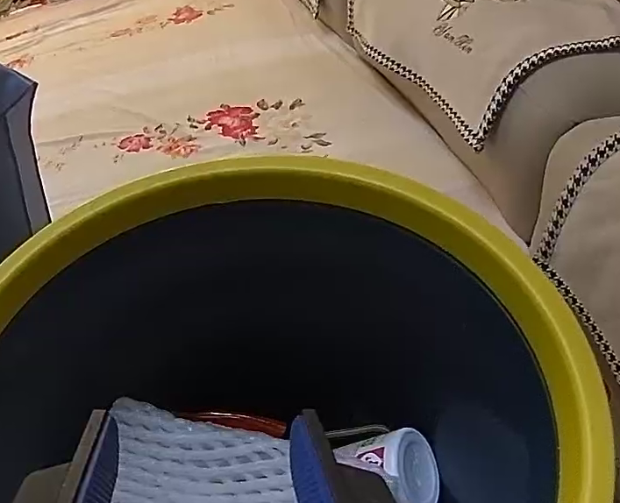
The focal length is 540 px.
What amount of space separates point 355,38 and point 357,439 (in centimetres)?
111.9

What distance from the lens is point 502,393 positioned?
19.3 centimetres

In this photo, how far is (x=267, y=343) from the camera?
264 mm

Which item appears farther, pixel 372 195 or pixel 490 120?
pixel 490 120

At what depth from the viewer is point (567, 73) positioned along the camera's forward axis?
720mm

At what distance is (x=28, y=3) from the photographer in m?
1.949

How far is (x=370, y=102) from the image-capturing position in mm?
1157

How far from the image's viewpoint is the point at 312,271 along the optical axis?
0.790 ft

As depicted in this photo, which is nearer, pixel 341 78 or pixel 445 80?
pixel 445 80

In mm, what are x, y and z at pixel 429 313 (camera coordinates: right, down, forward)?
(51, 25, 223)

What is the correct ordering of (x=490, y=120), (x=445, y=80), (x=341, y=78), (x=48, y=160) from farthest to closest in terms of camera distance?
(x=341, y=78)
(x=48, y=160)
(x=445, y=80)
(x=490, y=120)

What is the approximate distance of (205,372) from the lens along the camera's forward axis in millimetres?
267

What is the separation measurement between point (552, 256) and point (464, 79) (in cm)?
32.7

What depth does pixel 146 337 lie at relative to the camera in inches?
9.58

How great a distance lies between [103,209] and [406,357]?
149 mm

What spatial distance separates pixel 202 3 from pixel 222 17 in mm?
179

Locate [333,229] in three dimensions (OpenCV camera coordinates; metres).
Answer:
(0.010, -0.010, 0.230)

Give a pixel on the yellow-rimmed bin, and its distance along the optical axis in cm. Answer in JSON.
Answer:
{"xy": [580, 387], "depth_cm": 15.2}
